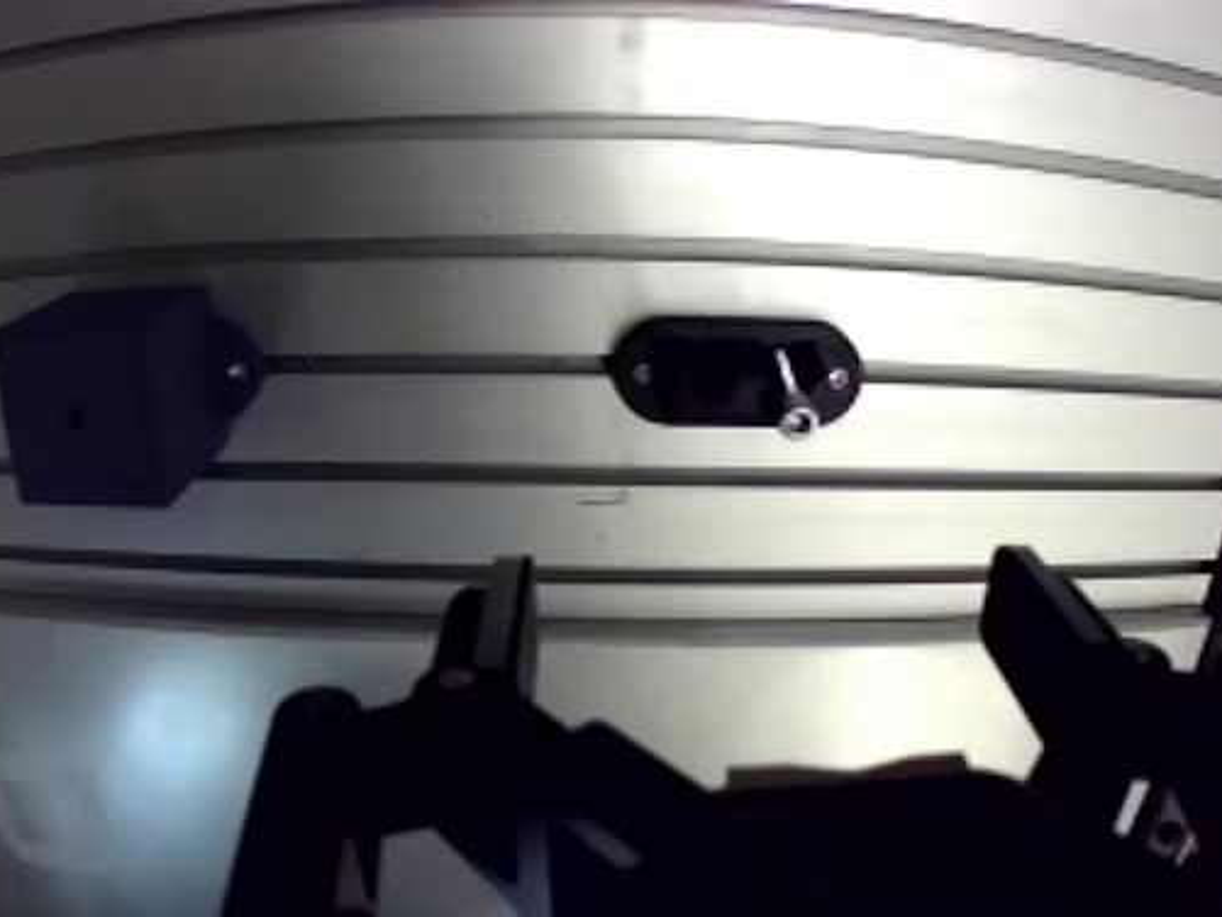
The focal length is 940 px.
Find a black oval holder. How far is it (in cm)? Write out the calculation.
Location: (706, 369)
Opposite edges: (605, 369), (864, 379)
Apparent span = √((864 - 605)² + (379 - 369)²) = 259 px
True span ≈ 10.8 cm
Depth = focal length · true span / apparent span = 940 · 10.8 / 259 = 39.2 cm
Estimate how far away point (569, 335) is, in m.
0.386
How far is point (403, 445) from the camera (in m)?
0.404
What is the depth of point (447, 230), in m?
0.368
